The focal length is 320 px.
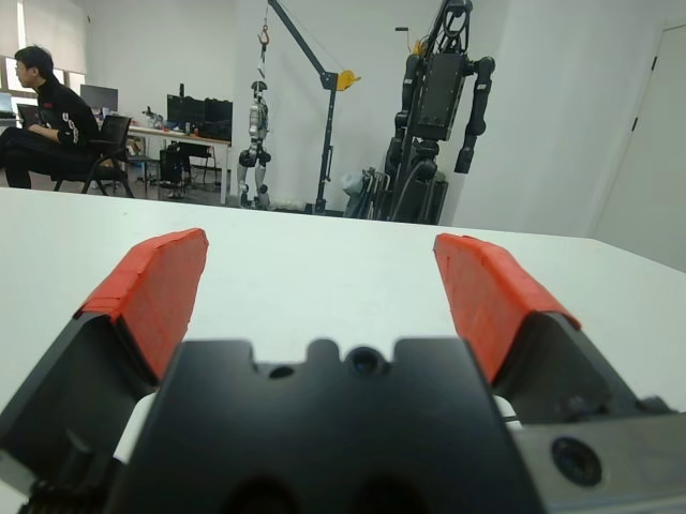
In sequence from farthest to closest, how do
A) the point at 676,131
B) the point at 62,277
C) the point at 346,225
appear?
the point at 676,131 → the point at 346,225 → the point at 62,277

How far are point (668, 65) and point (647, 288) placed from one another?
2498mm

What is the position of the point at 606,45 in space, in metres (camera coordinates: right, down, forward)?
(1.761, -1.391, 1.922)

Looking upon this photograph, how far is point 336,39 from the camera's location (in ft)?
8.141

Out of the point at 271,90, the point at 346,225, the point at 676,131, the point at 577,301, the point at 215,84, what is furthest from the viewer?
the point at 215,84

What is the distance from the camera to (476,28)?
2126mm

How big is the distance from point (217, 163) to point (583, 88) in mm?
3001

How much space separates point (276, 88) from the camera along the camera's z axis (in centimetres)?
262.7

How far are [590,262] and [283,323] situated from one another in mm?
641

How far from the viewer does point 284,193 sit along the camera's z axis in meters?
3.002

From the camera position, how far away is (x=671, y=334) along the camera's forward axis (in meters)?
0.371

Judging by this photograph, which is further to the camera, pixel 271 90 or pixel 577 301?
pixel 271 90

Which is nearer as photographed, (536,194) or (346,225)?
(346,225)

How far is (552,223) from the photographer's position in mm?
2372

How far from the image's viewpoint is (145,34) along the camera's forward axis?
3167 mm

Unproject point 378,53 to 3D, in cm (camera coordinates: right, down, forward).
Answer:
(44.1, -169.4, 251.8)

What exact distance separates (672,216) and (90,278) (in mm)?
2828

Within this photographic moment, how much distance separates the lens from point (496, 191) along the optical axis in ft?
7.439

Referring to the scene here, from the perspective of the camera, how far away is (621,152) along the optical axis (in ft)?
7.155

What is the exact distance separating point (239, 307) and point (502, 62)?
95.30 inches

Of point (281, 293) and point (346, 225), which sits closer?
point (281, 293)

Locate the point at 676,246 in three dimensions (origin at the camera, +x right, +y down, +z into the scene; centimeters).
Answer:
(209.8, -13.3, 183.9)

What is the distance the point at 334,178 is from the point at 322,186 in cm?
16.1
